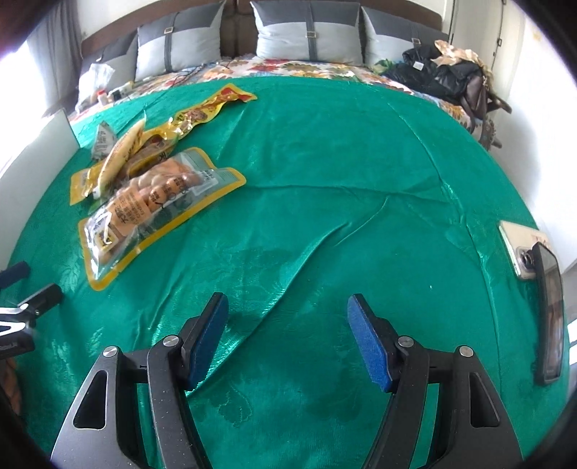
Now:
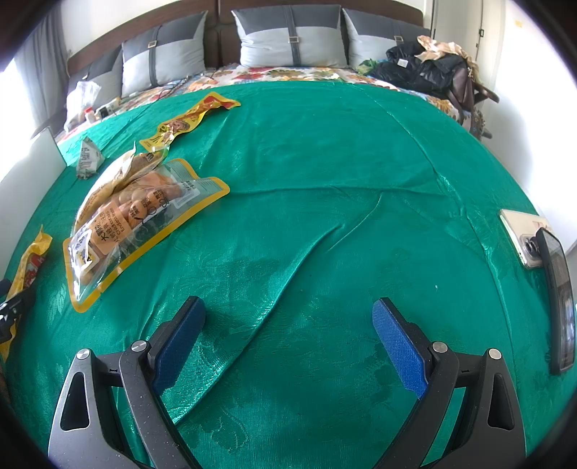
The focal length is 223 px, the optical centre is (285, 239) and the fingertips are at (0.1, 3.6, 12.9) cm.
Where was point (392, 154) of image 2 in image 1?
[401, 159]
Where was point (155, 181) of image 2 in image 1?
[174, 168]
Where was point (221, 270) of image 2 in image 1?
[237, 257]
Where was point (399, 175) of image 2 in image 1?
[406, 179]
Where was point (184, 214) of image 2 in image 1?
[202, 201]
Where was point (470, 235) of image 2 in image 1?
[468, 242]
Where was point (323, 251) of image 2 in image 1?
[330, 246]
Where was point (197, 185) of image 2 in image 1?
[216, 175]
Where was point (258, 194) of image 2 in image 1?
[273, 189]
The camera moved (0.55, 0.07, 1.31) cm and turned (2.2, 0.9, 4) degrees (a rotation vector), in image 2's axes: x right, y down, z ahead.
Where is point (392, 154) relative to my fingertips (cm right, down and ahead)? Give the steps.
In image 1: (401, 159)
Lens distortion: too large to triangulate
Estimated depth ≈ 20.8 cm
Right of the camera ≈ 11.6 cm
Down from the camera ≈ -9.1 cm
Offset = (right, down, depth) − fingertips = (11.6, -9.1, 20.8) − (0.1, 3.6, 12.9) = (11.5, -12.7, 7.9) cm
Between the fingers? no
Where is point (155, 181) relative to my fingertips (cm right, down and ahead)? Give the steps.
In image 1: (174, 168)
Lens distortion: too large to triangulate
Estimated depth ≈ 15.7 cm
Right of the camera ≈ -10.6 cm
Down from the camera ≈ -4.8 cm
Offset = (right, down, depth) − fingertips = (-10.6, -4.8, 15.7) − (0.1, 3.6, 12.9) = (-10.7, -8.4, 2.8) cm
Between the fingers? no
